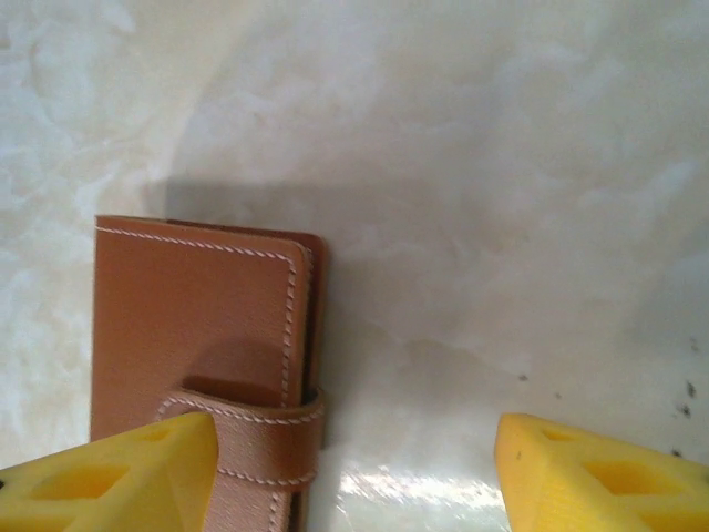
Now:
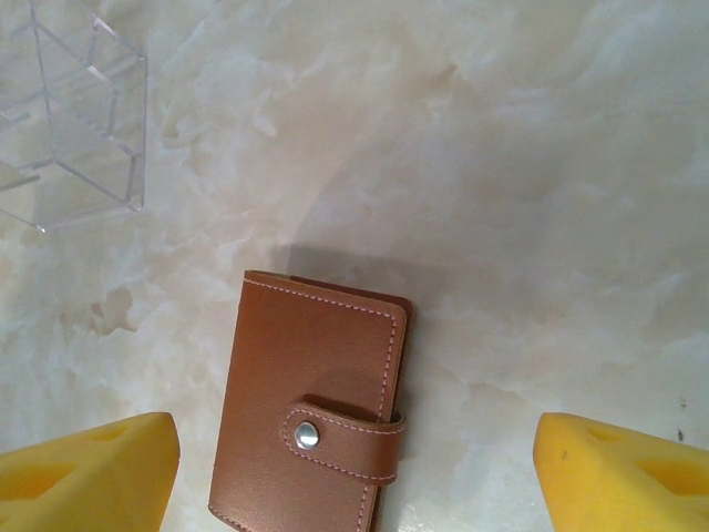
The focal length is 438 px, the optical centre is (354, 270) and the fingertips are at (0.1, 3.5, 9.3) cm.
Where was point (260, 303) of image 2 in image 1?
[119, 257]
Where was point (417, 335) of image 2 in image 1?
[334, 283]
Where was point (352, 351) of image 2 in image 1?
[241, 312]
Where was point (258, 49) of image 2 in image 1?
out of view
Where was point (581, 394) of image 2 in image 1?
[556, 344]
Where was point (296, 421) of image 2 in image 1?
[174, 416]
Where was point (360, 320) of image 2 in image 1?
[248, 268]
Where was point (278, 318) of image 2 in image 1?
[143, 276]
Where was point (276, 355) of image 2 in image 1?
[145, 326]
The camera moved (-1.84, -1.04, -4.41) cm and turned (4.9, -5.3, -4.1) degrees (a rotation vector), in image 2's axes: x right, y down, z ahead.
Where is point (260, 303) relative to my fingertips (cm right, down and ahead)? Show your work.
Match in image 1: (119, 257)
Lens distortion: small
Corrected for the turn = (119, 257) rotated by (-4.9, 5.3, 4.1) degrees = (169, 280)
Disparity in x = 169 − 260 = -91 px
Pixels from centre = 169 − 354 = -185 px
Depth = (focal length × move right − pixels from centre × move ahead) / disparity = (438 × (-1.84) − (-185) × (-4.41)) / (-91) = (-805.92 − 815.85) / (-91) = -1621.77 / (-91) = 17.8 cm
Right of the camera = (x − centre x) × depth / focal length = (260 − 354) × 17.8 / 438 = -3.8 cm
Down from the camera = (y − centre y) × depth / focal length = (303 − 270) × 17.8 / 438 = 1.3 cm
From the fingertips = (right, down, depth) − fingertips = (-3.8, 1.3, 17.8) − (0.1, 3.5, 9.3) = (-3.9, -2.2, 8.5) cm
Would the fingertips close on that exact spot? no
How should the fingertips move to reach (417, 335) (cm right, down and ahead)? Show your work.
Match in image 1: (334, 283)
Lens distortion: small
Corrected for the turn = (334, 283) rotated by (-4.9, 5.3, 4.1) degrees = (372, 321)
Disparity in x = 372 − 417 = -45 px
Pixels from centre = 372 − 354 = 18 px
Depth = (focal length × move right − pixels from centre × move ahead) / disparity = (438 × (-1.84) − 18 × (-4.41)) / (-45) = (-805.92 − (-79.38)) / (-45) = -726.54 / (-45) = 16.1 cm
Right of the camera = (x − centre x) × depth / focal length = (417 − 354) × 16.1 / 438 = 2.3 cm
Down from the camera = (y − centre y) × depth / focal length = (335 − 270) × 16.1 / 438 = 2.4 cm
From the fingertips = (right, down, depth) − fingertips = (2.3, 2.4, 16.1) − (0.1, 3.5, 9.3) = (2.2, -1.1, 6.8) cm
Would the fingertips close on that exact spot? no
